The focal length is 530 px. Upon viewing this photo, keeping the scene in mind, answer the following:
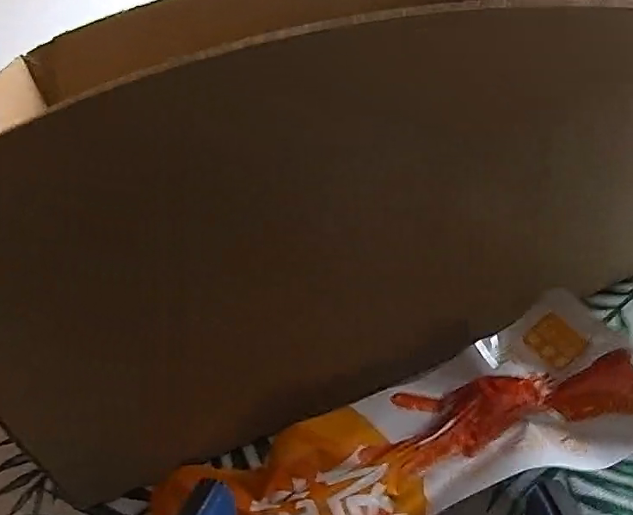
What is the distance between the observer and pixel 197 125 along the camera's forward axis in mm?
105

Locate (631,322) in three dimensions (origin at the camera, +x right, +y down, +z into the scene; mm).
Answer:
(125, 22, 183)

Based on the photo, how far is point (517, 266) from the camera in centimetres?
16.7

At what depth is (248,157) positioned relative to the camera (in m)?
0.113

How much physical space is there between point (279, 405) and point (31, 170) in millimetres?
103

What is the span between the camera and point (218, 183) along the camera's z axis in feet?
0.375

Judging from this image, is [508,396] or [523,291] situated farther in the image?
[523,291]

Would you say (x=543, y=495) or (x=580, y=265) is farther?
(x=580, y=265)

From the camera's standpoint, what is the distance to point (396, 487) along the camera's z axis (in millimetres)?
127

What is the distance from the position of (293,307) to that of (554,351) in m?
0.088

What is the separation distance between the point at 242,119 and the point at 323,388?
0.091 metres

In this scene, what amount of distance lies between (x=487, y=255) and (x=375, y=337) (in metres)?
0.043

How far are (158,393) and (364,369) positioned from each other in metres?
0.065

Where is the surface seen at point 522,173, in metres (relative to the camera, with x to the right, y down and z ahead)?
(0.059, -0.026, 0.145)

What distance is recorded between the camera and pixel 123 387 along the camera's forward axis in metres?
0.134

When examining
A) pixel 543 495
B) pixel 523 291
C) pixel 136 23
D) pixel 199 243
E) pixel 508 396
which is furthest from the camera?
pixel 136 23

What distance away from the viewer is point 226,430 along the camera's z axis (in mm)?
158

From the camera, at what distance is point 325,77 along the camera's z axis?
109mm

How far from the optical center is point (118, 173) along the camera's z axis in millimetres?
104

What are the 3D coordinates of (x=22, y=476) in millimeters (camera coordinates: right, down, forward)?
(-118, 78, 171)

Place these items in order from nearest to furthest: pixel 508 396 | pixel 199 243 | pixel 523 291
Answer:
pixel 199 243, pixel 508 396, pixel 523 291

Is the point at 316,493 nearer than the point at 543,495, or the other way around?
the point at 543,495

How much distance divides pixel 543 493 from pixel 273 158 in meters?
0.092
